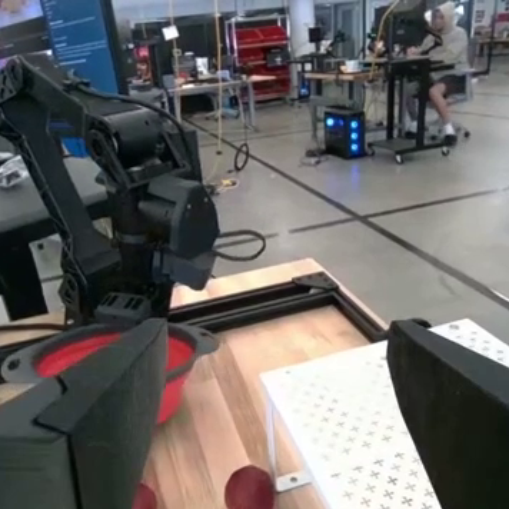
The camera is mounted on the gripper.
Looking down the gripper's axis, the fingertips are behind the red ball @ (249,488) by 222 millimetres.
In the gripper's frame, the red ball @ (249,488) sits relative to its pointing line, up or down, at 287 millimetres down.
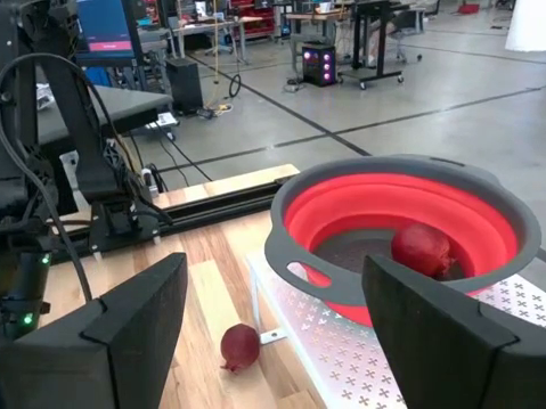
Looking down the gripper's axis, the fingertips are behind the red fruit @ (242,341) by 246 millimetres.
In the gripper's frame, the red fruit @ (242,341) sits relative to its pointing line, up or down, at 242 millimetres down.
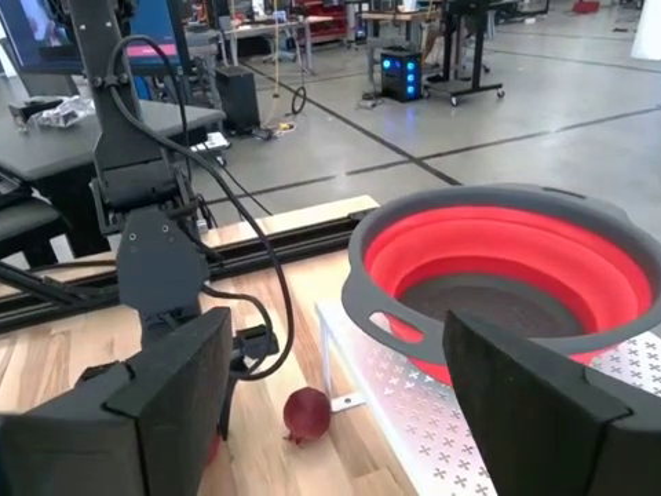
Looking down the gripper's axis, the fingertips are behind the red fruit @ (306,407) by 250 millimetres.
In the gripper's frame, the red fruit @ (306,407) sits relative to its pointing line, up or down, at 236 millimetres down.
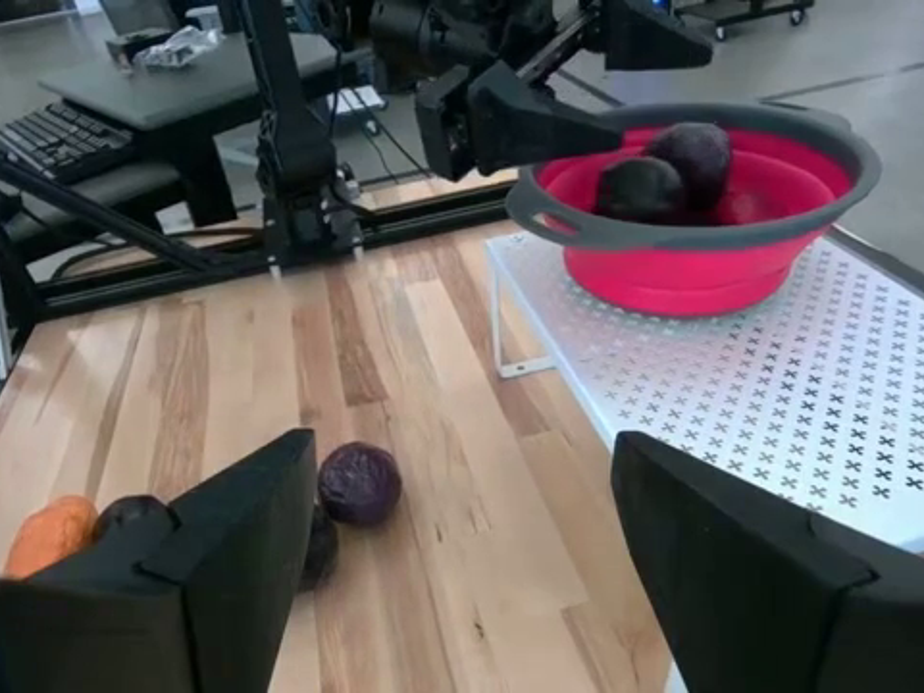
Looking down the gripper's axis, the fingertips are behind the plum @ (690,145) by 309 millimetres.
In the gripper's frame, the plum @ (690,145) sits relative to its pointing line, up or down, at 38 millimetres up.
